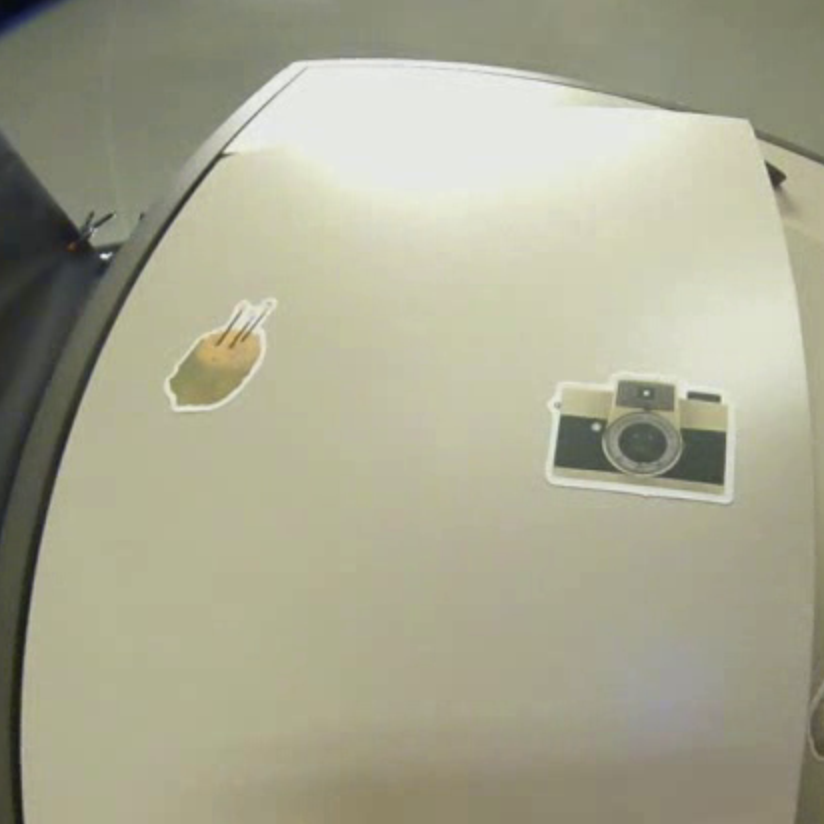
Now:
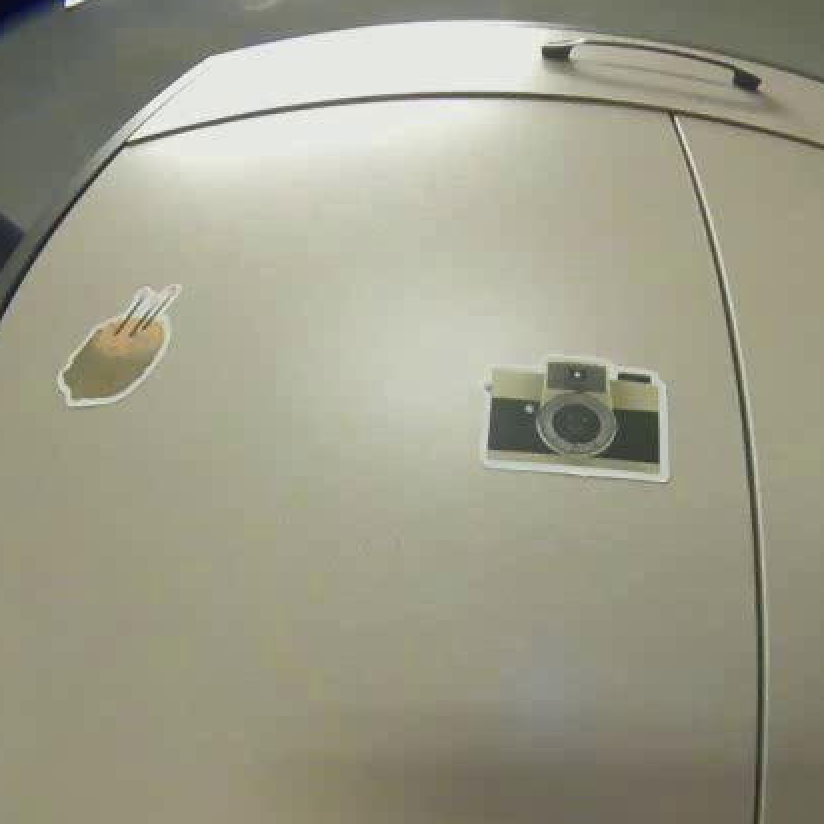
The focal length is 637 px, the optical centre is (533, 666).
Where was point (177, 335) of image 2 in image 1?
[272, 347]
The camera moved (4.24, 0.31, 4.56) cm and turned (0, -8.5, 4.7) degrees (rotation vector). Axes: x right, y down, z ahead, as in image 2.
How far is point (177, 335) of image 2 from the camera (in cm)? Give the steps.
In image 1: (272, 347)
Lens distortion: too large to triangulate
Estimated depth ~ 15.6 cm
